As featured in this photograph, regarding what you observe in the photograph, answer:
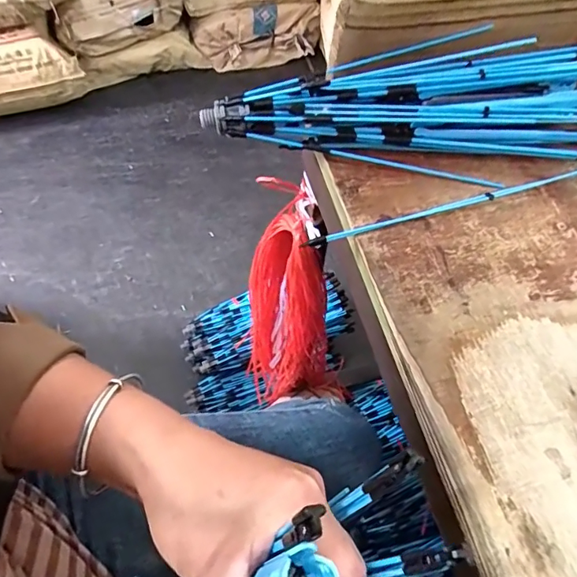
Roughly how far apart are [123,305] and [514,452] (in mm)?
1099

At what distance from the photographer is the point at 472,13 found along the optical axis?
35.8 centimetres

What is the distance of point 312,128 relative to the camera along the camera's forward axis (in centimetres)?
35.4

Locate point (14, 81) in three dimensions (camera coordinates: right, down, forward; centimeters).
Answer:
(-86.4, -65.3, 150.2)

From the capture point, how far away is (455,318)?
297 millimetres

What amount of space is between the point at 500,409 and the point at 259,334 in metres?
0.476

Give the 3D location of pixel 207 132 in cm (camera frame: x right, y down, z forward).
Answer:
(-26.2, -50.7, 154.2)

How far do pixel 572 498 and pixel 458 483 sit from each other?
0.194ft

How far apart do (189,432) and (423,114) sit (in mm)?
275

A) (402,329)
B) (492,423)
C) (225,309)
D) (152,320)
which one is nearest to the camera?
(492,423)

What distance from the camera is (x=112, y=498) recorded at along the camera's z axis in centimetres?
34.7

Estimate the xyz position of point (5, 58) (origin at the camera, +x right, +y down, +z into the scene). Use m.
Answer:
(-0.879, -0.713, 1.478)

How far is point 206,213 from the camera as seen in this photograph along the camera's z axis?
1400 mm

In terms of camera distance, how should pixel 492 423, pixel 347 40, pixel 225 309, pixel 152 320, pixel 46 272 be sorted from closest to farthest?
1. pixel 492 423
2. pixel 347 40
3. pixel 225 309
4. pixel 152 320
5. pixel 46 272

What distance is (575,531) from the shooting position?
0.236 metres

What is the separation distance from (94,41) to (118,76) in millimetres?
144

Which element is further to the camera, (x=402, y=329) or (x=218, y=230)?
(x=218, y=230)

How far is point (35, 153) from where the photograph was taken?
1.534 m

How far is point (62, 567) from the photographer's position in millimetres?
299

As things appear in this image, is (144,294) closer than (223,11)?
Yes

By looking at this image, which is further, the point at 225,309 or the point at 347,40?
the point at 225,309

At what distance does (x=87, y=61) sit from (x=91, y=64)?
0.015 metres

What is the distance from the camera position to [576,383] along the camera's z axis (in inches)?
11.04
